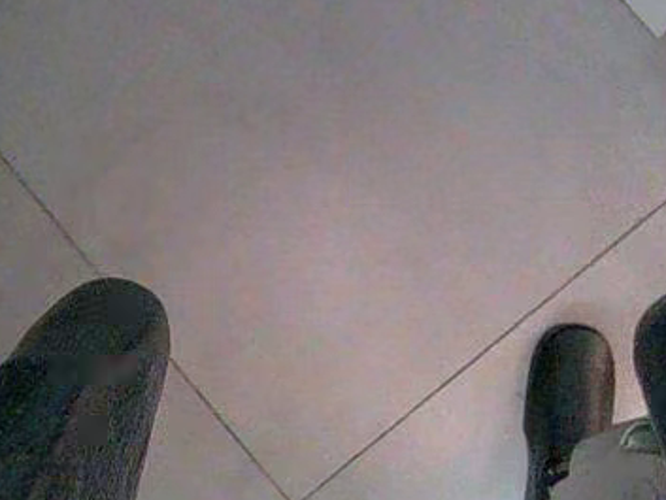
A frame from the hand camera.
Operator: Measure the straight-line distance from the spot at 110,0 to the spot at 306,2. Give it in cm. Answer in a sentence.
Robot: In the real scene, the spot at 110,0 and the spot at 306,2 are separated by 17.0 centimetres, point to point.
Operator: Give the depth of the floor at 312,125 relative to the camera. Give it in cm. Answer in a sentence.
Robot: From the viewpoint of this photo, the floor at 312,125 is 63.3 centimetres away.
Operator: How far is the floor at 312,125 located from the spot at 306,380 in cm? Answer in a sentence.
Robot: Taking depth into account, the floor at 312,125 and the spot at 306,380 are 20.9 centimetres apart.
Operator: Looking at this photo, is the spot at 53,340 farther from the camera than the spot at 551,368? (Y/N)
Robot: N
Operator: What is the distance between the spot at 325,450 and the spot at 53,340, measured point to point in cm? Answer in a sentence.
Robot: The spot at 325,450 and the spot at 53,340 sit about 56.3 centimetres from each other.
